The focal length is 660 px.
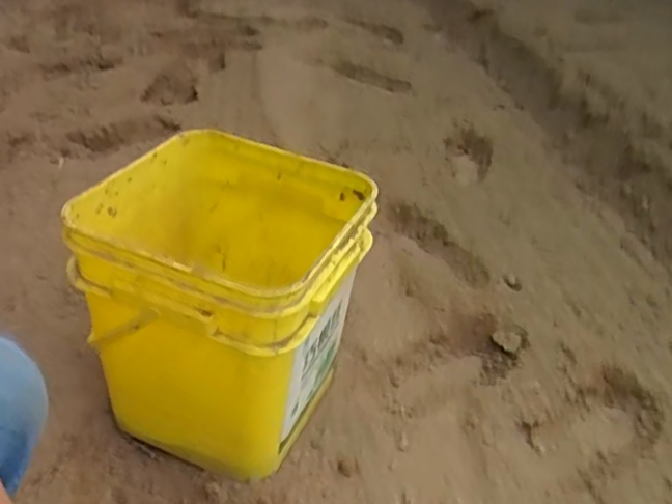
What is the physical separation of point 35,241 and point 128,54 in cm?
88.9

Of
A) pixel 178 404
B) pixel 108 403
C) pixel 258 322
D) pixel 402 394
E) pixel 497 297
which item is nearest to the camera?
pixel 258 322

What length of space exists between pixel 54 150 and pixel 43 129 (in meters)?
0.098

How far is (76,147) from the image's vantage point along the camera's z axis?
52.94 inches

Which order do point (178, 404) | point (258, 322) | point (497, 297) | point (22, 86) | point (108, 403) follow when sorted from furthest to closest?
1. point (22, 86)
2. point (497, 297)
3. point (108, 403)
4. point (178, 404)
5. point (258, 322)

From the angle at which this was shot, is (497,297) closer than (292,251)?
No

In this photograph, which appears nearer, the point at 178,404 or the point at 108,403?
the point at 178,404

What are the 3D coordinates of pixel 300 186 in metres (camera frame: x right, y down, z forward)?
(-0.039, -0.073, 0.727)

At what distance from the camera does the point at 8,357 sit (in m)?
0.423

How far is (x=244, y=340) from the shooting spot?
57.3cm

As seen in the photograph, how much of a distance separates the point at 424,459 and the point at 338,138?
85.6 centimetres

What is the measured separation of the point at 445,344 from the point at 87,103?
3.210ft

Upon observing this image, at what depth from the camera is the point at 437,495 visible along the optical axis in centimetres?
73.4

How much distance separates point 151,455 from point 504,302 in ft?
1.977

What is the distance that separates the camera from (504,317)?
1.038 metres

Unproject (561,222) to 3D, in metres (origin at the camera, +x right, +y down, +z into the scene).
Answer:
(0.469, -0.061, 1.376)

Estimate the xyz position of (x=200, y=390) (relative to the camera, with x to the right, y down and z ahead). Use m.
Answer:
(-0.134, 0.138, 0.652)

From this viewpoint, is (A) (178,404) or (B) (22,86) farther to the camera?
(B) (22,86)

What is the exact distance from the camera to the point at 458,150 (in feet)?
5.657

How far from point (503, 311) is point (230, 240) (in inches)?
18.64

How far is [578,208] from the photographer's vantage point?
1.375 metres

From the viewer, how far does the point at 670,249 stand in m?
1.444

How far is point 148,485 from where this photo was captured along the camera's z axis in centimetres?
73.2
